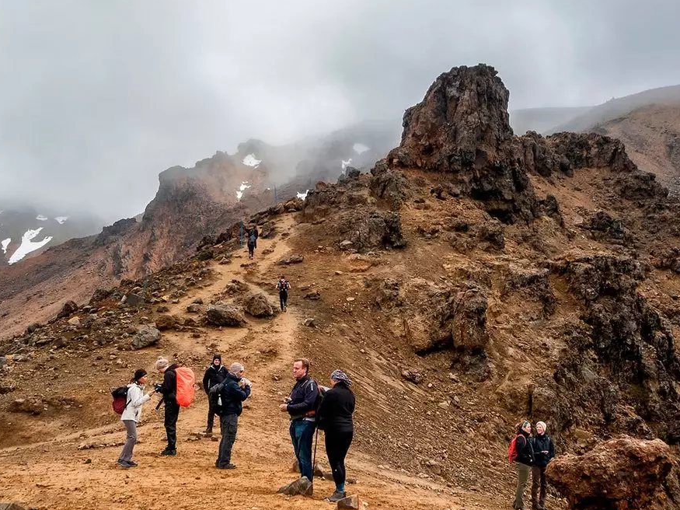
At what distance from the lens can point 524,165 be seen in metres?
51.2

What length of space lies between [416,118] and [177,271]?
25501mm

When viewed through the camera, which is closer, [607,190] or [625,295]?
[625,295]

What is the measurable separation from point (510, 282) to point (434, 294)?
495 centimetres

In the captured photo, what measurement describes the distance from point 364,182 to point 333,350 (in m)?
18.2

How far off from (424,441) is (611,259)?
19.4 m

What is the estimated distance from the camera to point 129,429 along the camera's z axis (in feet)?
38.7

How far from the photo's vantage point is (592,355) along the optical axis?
26.9 m

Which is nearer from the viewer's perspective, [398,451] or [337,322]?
[398,451]

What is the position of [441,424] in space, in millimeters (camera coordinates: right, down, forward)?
(3958, 6501, 20568)

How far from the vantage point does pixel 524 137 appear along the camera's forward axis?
2428 inches

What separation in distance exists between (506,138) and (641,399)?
2509 centimetres

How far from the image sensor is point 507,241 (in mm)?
36723

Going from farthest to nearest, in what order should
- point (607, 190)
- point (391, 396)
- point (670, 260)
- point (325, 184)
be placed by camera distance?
point (607, 190), point (670, 260), point (325, 184), point (391, 396)

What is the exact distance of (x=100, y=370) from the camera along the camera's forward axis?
18.7 metres

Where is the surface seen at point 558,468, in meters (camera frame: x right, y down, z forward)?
(3.37, 3.26, 8.09)

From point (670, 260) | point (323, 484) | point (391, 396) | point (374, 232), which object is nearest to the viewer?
point (323, 484)

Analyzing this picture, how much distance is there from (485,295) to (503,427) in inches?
272

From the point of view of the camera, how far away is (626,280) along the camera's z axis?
30369 millimetres

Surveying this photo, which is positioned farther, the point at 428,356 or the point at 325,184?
the point at 325,184

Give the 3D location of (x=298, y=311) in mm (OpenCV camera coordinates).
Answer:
(-1905, 2682, 26074)

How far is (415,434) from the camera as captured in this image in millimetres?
19021

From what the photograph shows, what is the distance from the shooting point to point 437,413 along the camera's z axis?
21221mm
